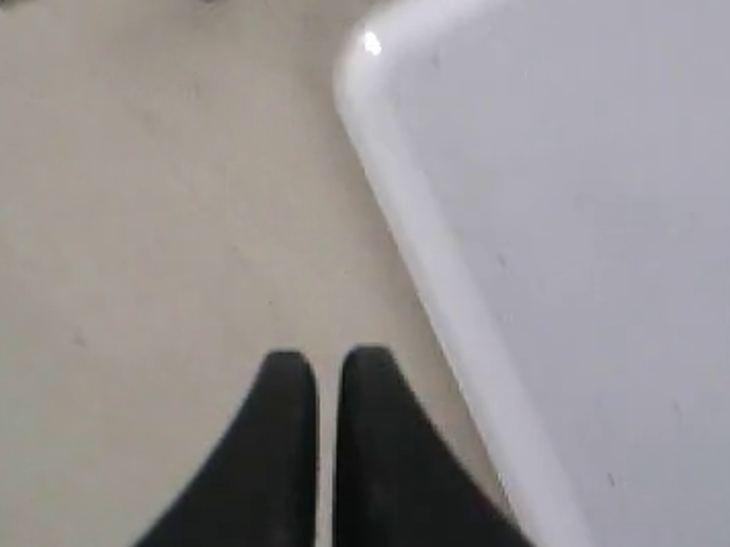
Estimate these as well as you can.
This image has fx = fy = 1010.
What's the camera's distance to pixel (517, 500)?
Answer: 0.352 m
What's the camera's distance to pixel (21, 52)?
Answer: 0.462 m
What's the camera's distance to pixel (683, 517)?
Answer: 0.337 m
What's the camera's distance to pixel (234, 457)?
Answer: 0.092 m
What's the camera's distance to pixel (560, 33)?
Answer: 0.374 m
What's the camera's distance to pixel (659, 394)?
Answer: 0.345 m
